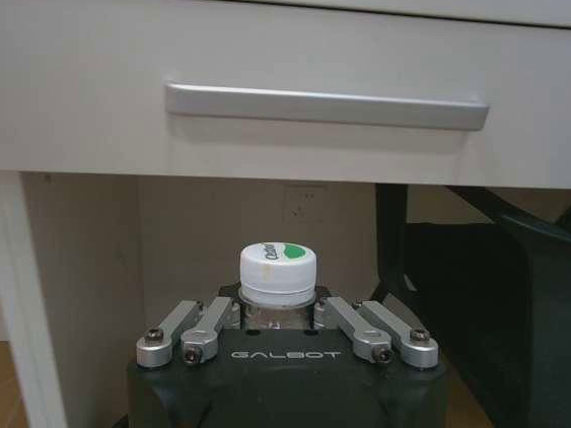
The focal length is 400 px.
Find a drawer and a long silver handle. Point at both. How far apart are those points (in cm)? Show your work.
Drawer: pixel (67, 69), depth ≈ 24.7 cm
Long silver handle: pixel (191, 99), depth ≈ 25.4 cm
Gap in the image plane ≈ 7.8 cm
Depth gap = 25.4 − 24.7 = 0.7 cm
Straight-line distance = √(gap in the image plane² + depth gap²) = √(7.8² + 0.7²) = 7.8 cm
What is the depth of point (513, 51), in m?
0.269
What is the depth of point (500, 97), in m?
0.282
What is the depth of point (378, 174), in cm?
30.7
